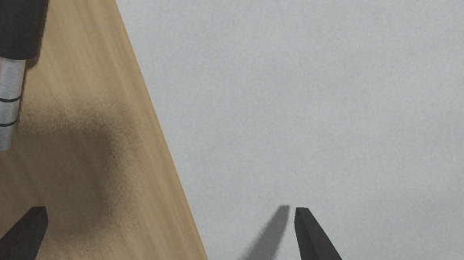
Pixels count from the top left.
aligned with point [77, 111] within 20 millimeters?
no
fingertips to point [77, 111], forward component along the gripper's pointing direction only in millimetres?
approx. 7 millimeters
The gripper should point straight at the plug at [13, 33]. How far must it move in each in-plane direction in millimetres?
left 32 millimeters, then up 56 millimeters
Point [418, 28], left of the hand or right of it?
right
